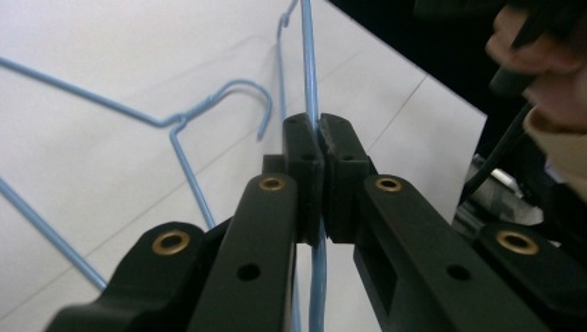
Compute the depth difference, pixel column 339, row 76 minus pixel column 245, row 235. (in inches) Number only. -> 12.0
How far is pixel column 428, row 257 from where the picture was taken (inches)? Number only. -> 2.2
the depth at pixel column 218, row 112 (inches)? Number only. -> 10.5
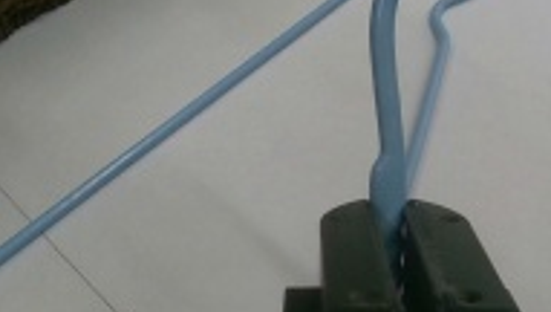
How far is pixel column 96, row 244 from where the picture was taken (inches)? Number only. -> 8.2
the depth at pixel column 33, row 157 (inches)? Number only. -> 9.0
